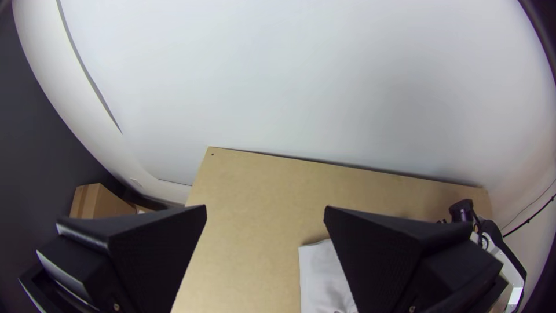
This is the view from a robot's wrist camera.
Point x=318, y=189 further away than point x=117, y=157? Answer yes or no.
no
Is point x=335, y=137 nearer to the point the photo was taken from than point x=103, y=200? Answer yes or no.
yes
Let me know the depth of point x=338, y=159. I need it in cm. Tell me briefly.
Maybe 56.7 centimeters.
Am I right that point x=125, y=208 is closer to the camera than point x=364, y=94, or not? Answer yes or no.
no
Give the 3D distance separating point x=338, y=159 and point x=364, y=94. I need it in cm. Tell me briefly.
~24.0 centimeters
